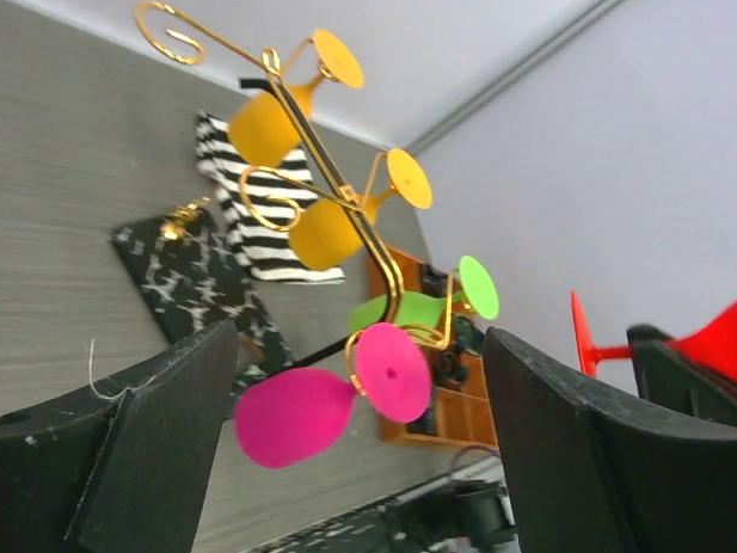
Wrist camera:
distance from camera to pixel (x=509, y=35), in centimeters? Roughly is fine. 91 cm
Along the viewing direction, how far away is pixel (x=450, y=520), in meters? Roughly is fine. 0.67 m
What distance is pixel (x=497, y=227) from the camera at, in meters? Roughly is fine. 1.01 m
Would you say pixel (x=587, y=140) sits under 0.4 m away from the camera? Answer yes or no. no
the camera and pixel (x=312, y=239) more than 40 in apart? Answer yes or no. no
